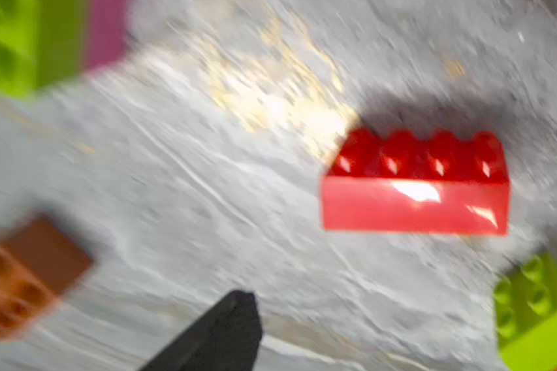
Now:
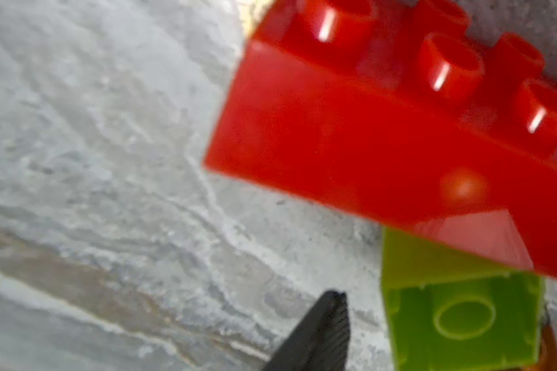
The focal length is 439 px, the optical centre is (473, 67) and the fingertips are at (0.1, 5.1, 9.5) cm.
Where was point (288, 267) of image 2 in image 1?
[398, 294]
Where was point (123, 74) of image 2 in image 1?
[295, 216]
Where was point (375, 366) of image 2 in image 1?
[476, 352]
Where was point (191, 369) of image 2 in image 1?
out of view
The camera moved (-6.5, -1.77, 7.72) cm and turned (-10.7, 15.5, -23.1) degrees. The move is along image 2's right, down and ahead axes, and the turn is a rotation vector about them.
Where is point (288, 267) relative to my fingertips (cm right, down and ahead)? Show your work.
Match in image 1: (398, 294)
Lens distortion: small, but non-square pixels can throw off triangulation
Depth ≈ 10.6 cm
Right of the camera ≈ -4.5 cm
Down from the camera ≈ 4.5 cm
From the fingertips = (right, down, depth) − fingertips = (-4.5, 4.5, 10.6) − (0.1, 5.1, 9.5) = (-4.6, -0.6, 1.1) cm
Between the fingers? maybe
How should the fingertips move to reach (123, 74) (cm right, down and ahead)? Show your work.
Match in image 1: (295, 216)
Lens distortion: small, but non-square pixels can throw off triangulation
Depth ≈ 7.8 cm
Right of the camera = (x − centre x) × depth / focal length = (123 − 473) × 7.8 / 439 = -6.2 cm
Down from the camera = (y − centre y) × depth / focal length = (74 − 67) × 7.8 / 439 = 0.1 cm
From the fingertips = (right, down, depth) − fingertips = (-6.2, 0.1, 7.8) − (0.1, 5.1, 9.5) = (-6.3, -5.0, -1.7) cm
Between the fingers? no
